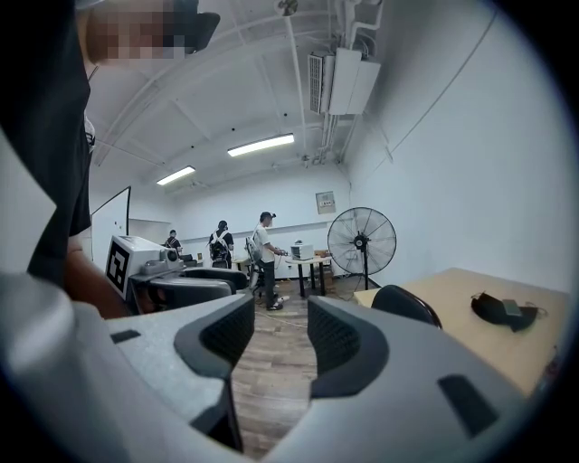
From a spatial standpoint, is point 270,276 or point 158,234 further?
point 158,234

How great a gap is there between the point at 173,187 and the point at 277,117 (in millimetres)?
4033

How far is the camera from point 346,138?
8.188 feet

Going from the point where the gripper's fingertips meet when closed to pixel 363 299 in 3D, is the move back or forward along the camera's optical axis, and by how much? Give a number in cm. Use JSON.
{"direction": "forward", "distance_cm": 65.2}

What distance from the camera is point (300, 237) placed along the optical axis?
3.693 m

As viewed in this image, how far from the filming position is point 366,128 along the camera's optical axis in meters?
1.836

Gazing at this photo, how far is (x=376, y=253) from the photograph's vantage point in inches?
53.07

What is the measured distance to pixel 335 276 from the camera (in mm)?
3405

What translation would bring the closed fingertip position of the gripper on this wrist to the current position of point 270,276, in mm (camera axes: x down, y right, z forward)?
(735, -184, 2229)

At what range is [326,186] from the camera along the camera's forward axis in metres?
3.526

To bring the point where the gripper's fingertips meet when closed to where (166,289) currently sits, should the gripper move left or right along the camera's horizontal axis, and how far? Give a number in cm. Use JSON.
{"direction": "left", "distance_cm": 10.6}

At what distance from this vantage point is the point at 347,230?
155.6cm

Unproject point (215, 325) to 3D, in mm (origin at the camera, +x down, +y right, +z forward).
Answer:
(52, -36, 63)

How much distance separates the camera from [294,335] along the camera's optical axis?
58.06 inches

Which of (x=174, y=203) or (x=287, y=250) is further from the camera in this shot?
(x=174, y=203)

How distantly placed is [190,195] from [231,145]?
2.540 metres

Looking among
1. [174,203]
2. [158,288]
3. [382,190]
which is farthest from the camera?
[174,203]

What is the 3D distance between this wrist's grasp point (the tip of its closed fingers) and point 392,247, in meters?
1.642

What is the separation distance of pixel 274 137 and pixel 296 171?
165.3 centimetres

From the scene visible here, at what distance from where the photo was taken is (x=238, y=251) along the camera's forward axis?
3910mm

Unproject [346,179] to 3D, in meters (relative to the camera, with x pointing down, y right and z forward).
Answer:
(-1.449, 1.804, 3.431)

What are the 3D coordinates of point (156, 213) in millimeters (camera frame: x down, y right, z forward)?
(-582, -4024, 3514)

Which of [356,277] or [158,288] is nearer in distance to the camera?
[158,288]

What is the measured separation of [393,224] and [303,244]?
5.269 feet

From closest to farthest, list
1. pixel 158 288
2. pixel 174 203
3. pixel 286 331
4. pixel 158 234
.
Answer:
pixel 158 288 → pixel 286 331 → pixel 158 234 → pixel 174 203

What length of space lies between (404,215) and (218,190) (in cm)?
457.1

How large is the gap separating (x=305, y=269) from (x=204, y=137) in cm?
406.7
